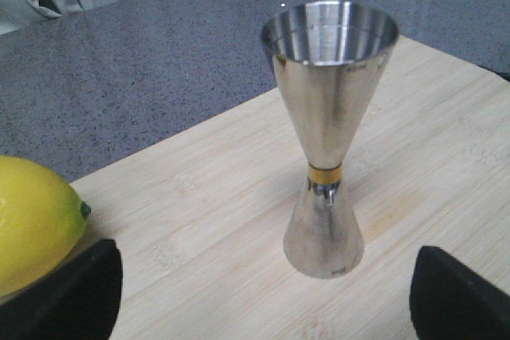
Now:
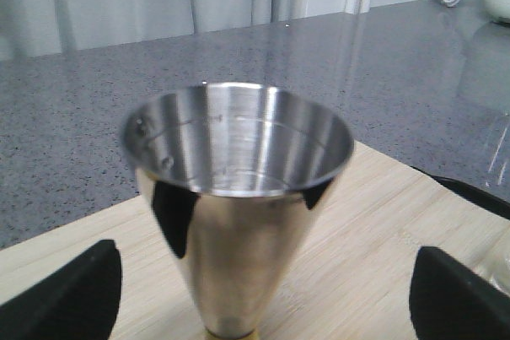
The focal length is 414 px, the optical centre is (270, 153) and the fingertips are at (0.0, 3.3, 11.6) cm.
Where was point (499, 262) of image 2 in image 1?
out of view
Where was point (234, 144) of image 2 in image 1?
[323, 45]
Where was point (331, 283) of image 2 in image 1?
[398, 159]
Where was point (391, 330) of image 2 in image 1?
[446, 188]
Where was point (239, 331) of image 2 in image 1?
[330, 163]
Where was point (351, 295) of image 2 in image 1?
[414, 166]
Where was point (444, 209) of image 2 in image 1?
[504, 100]
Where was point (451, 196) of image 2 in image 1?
out of view
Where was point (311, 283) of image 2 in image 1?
[382, 159]
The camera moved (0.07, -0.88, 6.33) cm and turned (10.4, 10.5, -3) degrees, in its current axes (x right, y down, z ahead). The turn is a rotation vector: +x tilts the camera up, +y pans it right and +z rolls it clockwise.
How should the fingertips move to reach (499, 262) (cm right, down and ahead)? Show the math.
Same point in image 1: out of view, so can't triangulate
Depth ≈ 22.6 cm
Right of the camera ≈ 12.3 cm
Down from the camera ≈ 5.9 cm
Offset = (right, down, depth) - fingertips = (12.3, 5.9, 22.6) - (0.0, 3.3, 11.6) = (12.3, 2.6, 11.0) cm
Between the fingers? no
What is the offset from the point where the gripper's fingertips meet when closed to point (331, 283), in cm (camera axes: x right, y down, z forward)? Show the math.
Same point in image 1: (398, 159)
Lens distortion: small
With the camera's turn undone = (398, 159) rotated by (-10.4, -10.5, 3) degrees = (318, 238)
Parallax in y = 238 - 283 = -45 px
Pixels from centre = 238 - 153 = 85 px
Depth = (focal length × move down - pixels from centre × move ahead) / parallax = (414 × (-0.88) - 85 × 6.33) / (-45) = (-364.32 - 538.05) / (-45) = -902.37 / (-45) = 20.1 cm
Right of the camera = (x - centre x) × depth / focal length = (331 - 270) × 20.1 / 414 = 3.0 cm
Down from the camera = (y - centre y) × depth / focal length = (283 - 153) × 20.1 / 414 = 6.3 cm
Offset = (right, down, depth) - fingertips = (3.0, 6.3, 20.1) - (0.0, 3.3, 11.6) = (3.0, 3.0, 8.5) cm
Between the fingers? no
